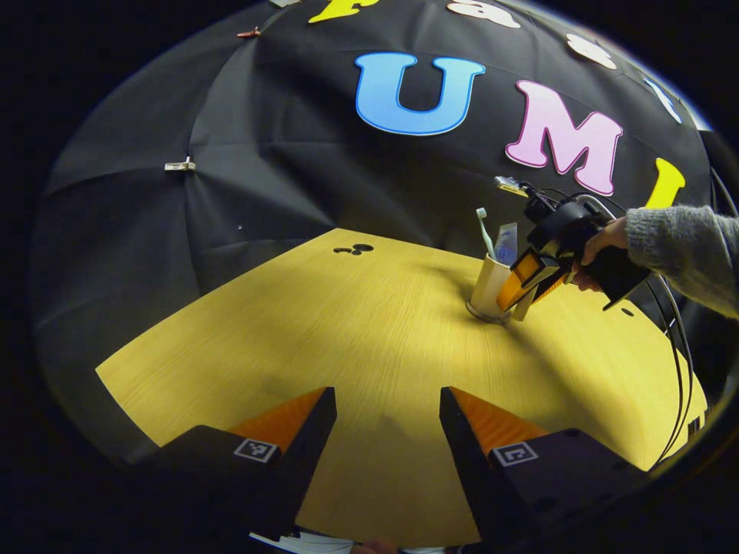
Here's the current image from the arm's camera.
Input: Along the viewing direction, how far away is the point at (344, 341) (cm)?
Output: 29 centimeters
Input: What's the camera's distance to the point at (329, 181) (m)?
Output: 0.64 meters
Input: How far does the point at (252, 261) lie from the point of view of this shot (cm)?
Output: 69 centimeters
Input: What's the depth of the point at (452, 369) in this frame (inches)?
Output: 10 inches
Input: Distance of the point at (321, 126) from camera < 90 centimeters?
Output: yes
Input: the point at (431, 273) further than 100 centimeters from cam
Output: no
